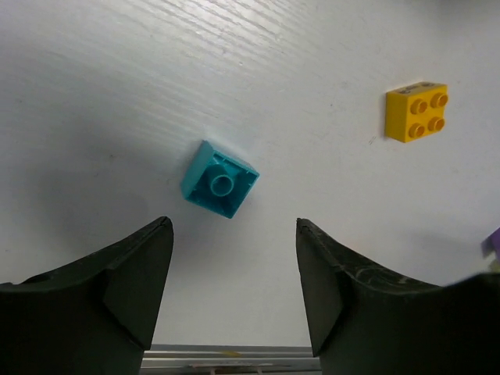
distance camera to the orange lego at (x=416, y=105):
19.2 cm.
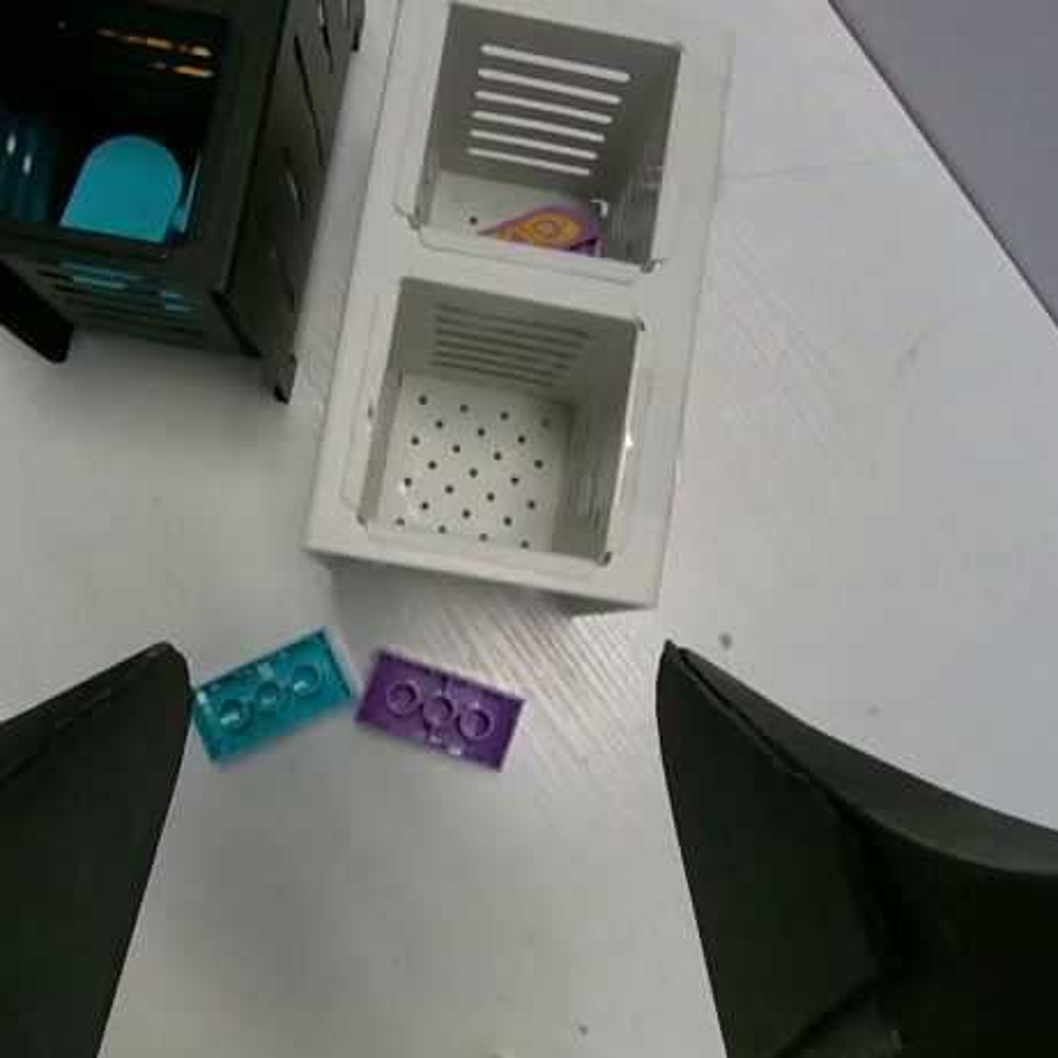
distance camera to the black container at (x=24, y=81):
30.2 cm.
